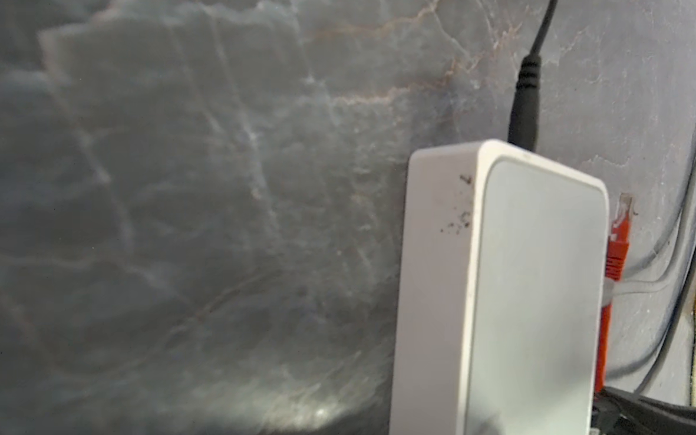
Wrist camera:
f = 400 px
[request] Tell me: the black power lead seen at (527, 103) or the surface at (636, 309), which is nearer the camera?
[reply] Closer: the black power lead seen at (527, 103)
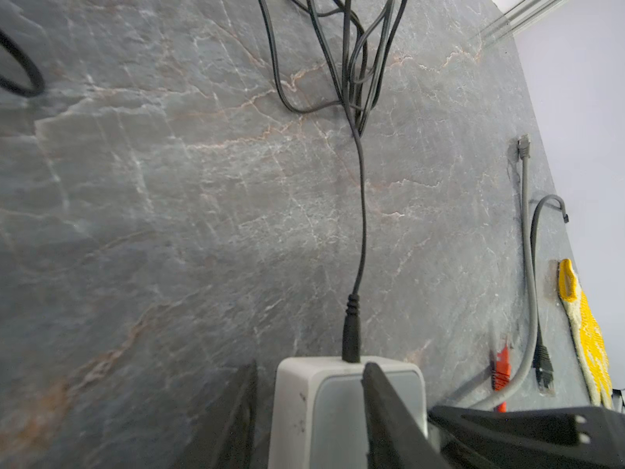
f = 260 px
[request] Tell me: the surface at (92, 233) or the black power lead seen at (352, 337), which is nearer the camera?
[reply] Closer: the surface at (92, 233)
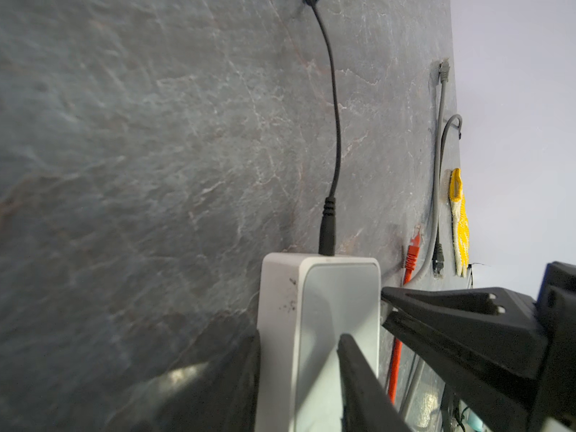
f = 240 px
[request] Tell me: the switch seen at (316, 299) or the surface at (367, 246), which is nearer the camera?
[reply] Closer: the switch seen at (316, 299)
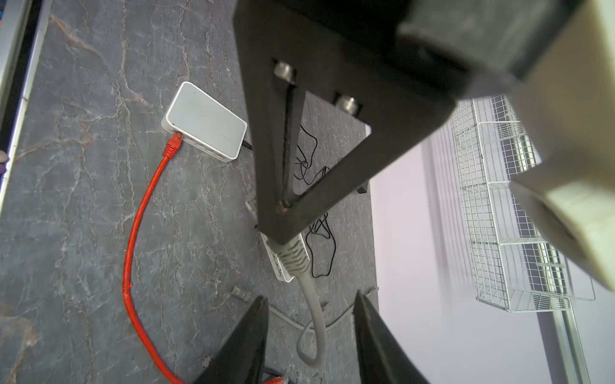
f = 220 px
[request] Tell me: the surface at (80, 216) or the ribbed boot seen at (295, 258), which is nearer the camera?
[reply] Closer: the ribbed boot seen at (295, 258)
